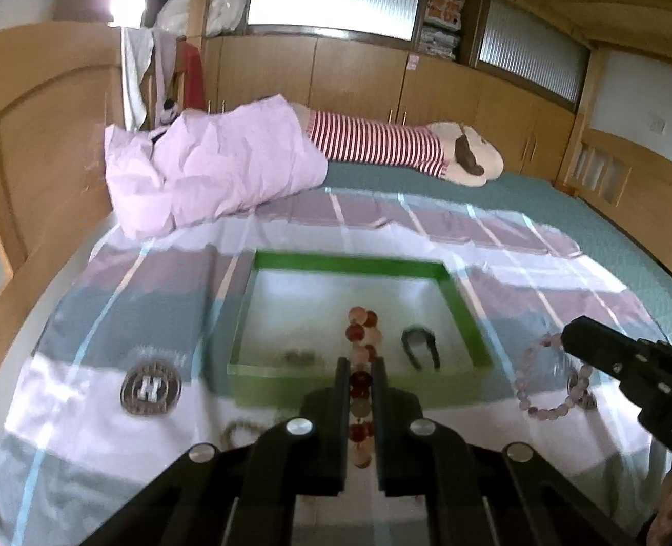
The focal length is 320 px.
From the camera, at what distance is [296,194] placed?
77.1cm

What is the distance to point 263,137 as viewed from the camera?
2.329 ft

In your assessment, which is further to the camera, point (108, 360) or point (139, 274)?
point (139, 274)

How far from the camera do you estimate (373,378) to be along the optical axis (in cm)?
10.4

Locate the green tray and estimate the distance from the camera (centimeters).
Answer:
(471, 320), 35.9 centimeters

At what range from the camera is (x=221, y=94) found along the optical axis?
1.084 meters

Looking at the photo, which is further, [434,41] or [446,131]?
[434,41]

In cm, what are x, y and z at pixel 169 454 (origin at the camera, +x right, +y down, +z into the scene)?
(-16.9, 17.7, 24.4)

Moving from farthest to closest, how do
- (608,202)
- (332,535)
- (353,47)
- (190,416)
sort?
(608,202)
(353,47)
(190,416)
(332,535)

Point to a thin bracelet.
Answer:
[240, 432]

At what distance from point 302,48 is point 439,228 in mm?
934

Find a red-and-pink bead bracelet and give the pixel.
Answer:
(362, 335)

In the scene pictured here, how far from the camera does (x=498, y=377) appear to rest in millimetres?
370

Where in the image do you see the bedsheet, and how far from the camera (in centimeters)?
[102,320], 37.0 centimeters

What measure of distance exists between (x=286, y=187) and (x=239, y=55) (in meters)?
0.778

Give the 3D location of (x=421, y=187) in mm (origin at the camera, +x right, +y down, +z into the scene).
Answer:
(267, -273, 947)

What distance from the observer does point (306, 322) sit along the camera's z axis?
1.384 feet

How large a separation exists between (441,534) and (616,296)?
86.6cm

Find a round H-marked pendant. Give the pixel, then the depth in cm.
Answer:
[150, 389], 30.2 cm

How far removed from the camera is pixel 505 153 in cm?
135.9

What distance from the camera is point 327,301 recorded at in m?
0.459

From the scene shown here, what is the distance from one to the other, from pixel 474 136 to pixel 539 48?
778mm
